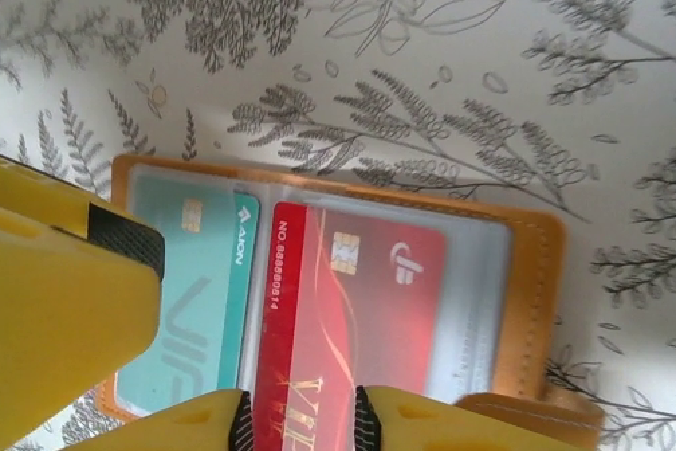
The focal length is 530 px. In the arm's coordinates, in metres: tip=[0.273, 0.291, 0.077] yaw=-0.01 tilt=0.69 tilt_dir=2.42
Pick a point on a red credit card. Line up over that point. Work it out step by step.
Red credit card: at (354, 279)
Spot straight below the gripper: (405, 344)
Gap right in the image ~ -0.014 m
Gap up in the image ~ 0.016 m
Image right, in the arm's axes = (cos(yaw), sin(yaw)) = (cos(-0.01), sin(-0.01)) = (1.000, -0.010)
Image up, in the arm's axes = (-sin(yaw), cos(yaw)) = (0.010, 1.000)
Move = gap right * image right + gap up * image up = -0.014 * (1.000, -0.010) + 0.016 * (0.010, 1.000) = (-0.014, 0.016) m
Target = tip + move = (0.273, 0.291) + (-0.014, 0.016) = (0.259, 0.307) m
Length of the move = sqrt((-0.014)**2 + 0.016**2) = 0.021 m
Lined up already (within 0.02 m)? 0.021 >= 0.02, so no
